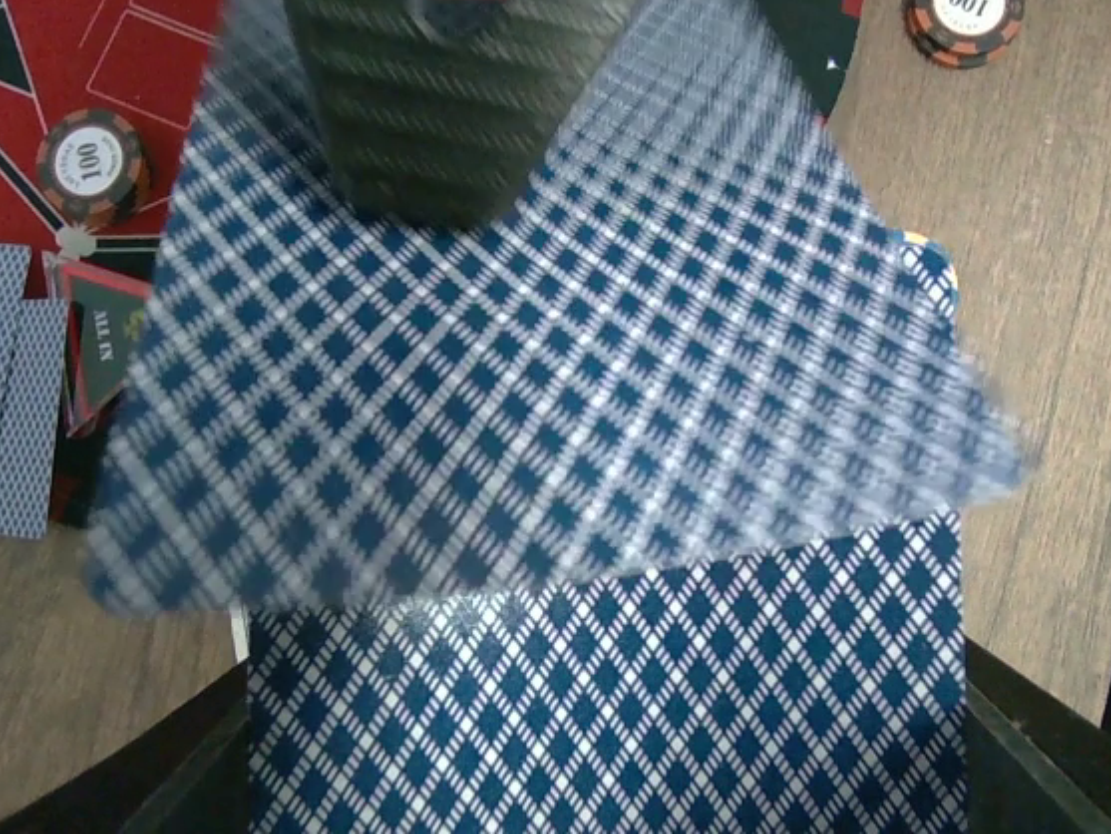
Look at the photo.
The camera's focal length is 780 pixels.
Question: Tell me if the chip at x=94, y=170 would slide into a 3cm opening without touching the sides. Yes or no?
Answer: No.

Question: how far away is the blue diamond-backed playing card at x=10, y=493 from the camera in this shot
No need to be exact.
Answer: 28cm.

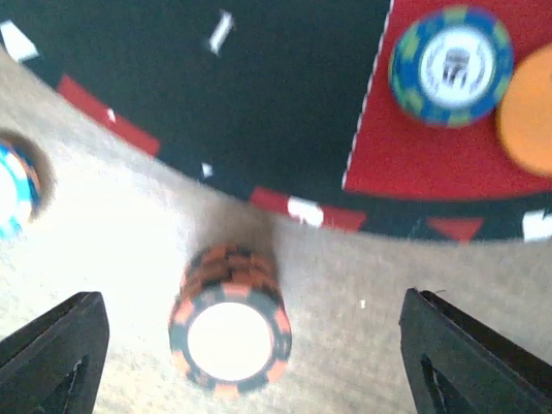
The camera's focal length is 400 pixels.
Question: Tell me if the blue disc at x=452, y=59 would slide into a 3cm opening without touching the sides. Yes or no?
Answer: No.

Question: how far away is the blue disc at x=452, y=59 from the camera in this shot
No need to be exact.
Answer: 14cm.

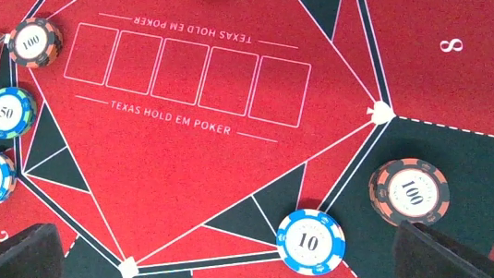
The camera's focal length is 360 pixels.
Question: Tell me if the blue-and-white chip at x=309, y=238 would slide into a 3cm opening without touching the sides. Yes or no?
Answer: No.

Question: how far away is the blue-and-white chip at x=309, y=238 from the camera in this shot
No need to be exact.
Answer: 22cm.

